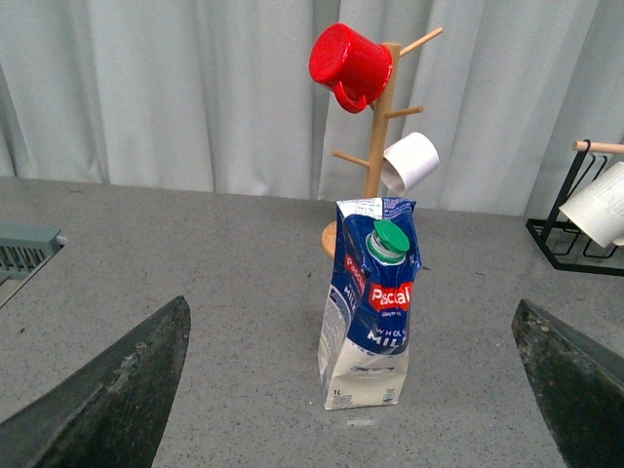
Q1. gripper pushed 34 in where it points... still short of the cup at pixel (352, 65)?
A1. No

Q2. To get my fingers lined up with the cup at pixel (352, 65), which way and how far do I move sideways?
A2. About 34 mm right, I think.

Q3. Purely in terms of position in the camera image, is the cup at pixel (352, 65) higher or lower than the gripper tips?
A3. In the camera image, the cup at pixel (352, 65) appears higher than the gripper tips.

